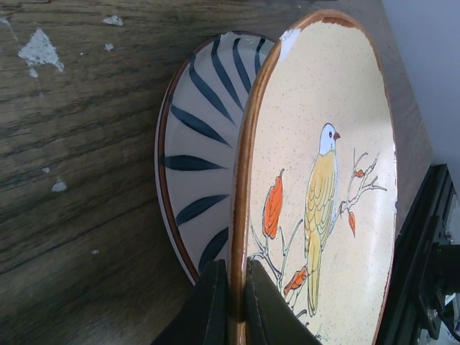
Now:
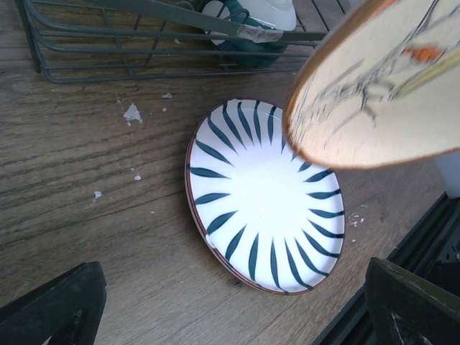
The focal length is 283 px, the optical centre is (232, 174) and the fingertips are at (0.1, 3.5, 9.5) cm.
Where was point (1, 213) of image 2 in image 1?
out of view
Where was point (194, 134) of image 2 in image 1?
[168, 97]
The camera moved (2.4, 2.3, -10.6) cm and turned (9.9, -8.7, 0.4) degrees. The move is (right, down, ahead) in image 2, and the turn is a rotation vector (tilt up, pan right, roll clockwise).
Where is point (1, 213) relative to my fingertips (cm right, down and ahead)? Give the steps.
Match in image 1: out of view, so can't triangulate
Estimated depth ≈ 17.0 cm
Right of the camera ≈ -14.1 cm
Down from the camera ≈ 2.3 cm
Offset = (right, down, depth) - fingertips = (-14.1, 2.3, 17.0) - (0.1, 3.5, 9.5) = (-14.2, -1.2, 7.5) cm
Between the fingers? no
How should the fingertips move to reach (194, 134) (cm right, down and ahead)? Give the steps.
Match in image 1: (168, 97)
Lens distortion: small
With the camera's turn undone = (168, 97) rotated by (-9.9, 8.7, -0.4) degrees = (213, 149)
Disparity in x = 213 - 194 = 19 px
Pixels from centre = 213 - 232 = -19 px
Depth = (focal length × move right - pixels from centre × move ahead) / disparity = (283 × 2.4 - (-19) × (-10.6)) / 19 = (679.2 - 201.4) / 19 = 477.8 / 19 = 25.1 cm
Right of the camera = (x - centre x) × depth / focal length = (194 - 232) × 25.1 / 283 = -3.4 cm
Down from the camera = (y - centre y) × depth / focal length = (134 - 174) × 25.1 / 283 = -3.5 cm
Offset = (right, down, depth) - fingertips = (-3.4, -3.5, 25.1) - (0.1, 3.5, 9.5) = (-3.5, -7.0, 15.6) cm
Between the fingers? no
